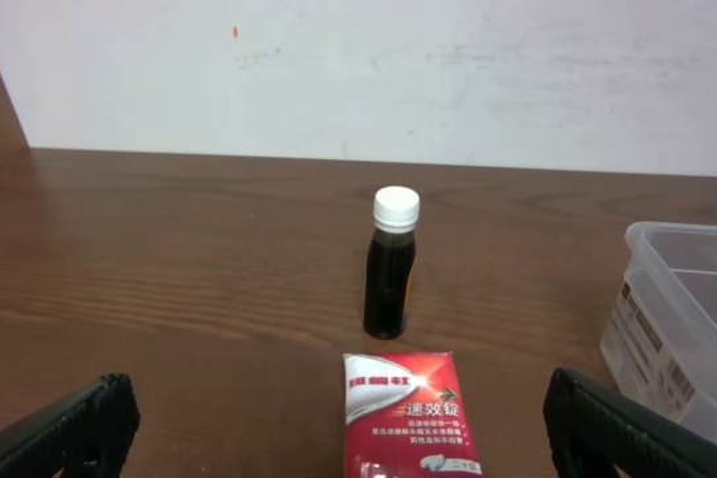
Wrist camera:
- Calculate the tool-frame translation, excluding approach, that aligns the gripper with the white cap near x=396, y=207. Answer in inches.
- You'd move 1.6in right and 1.2in down.
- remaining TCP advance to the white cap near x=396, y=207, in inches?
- 7.3in.
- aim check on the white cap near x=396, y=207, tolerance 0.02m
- No.
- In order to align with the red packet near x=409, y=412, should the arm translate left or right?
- Should be right.
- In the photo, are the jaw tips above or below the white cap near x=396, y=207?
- The jaw tips appear below the white cap near x=396, y=207 in the photo.
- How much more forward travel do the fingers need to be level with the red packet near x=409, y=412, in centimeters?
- It's 10.0cm.
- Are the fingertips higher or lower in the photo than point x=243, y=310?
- In the photo, the fingertips appear lower than point x=243, y=310.
